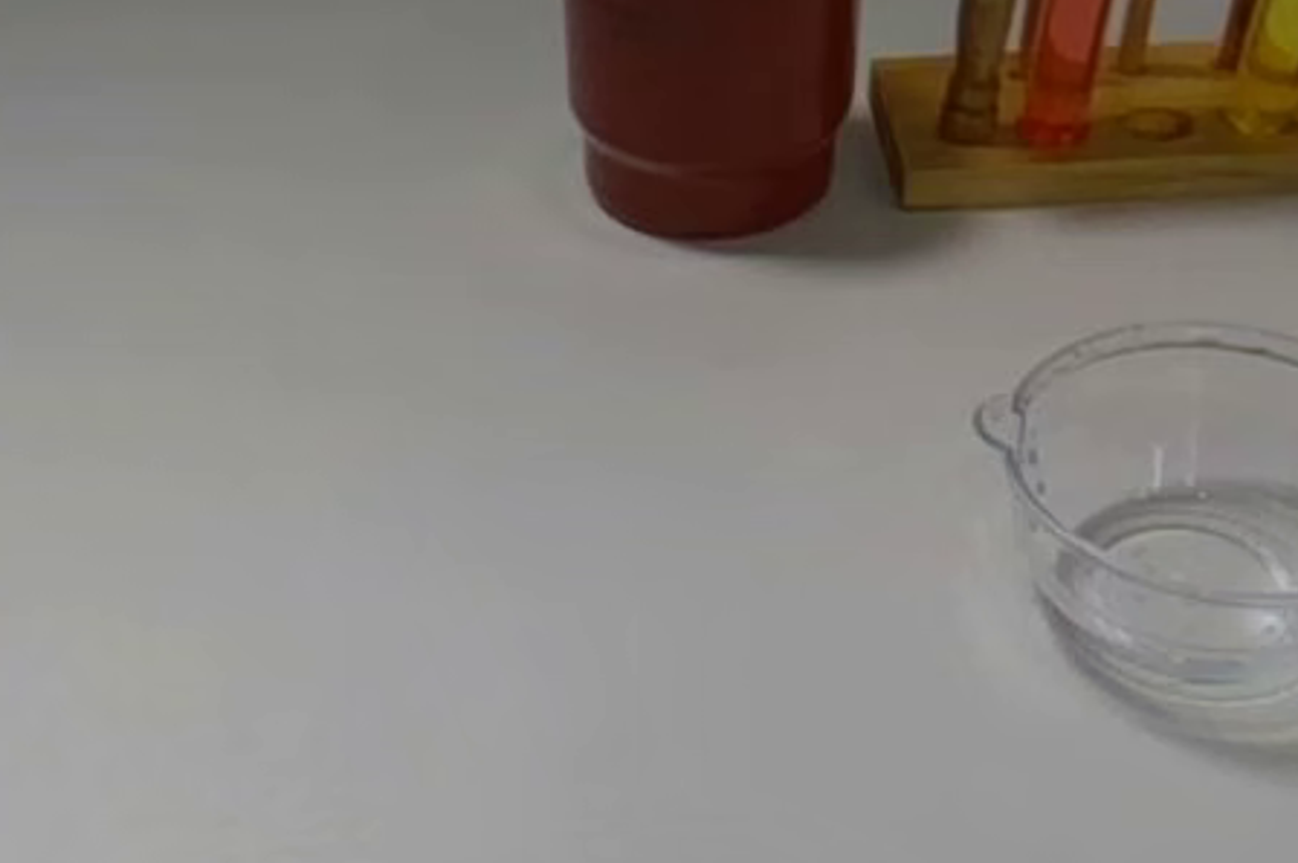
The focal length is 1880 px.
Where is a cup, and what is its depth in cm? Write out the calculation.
Pixel: (714, 4)
Edges: (566, 20), (856, 20)
Span in the image = 856 - 566 = 290 px
Actual span ~ 7.3 cm
Depth = focal length * actual span / span in the image = 1880 * 7.3 / 290 = 47.3 cm
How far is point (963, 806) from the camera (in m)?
0.36
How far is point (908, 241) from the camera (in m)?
0.50
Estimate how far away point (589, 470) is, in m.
0.44
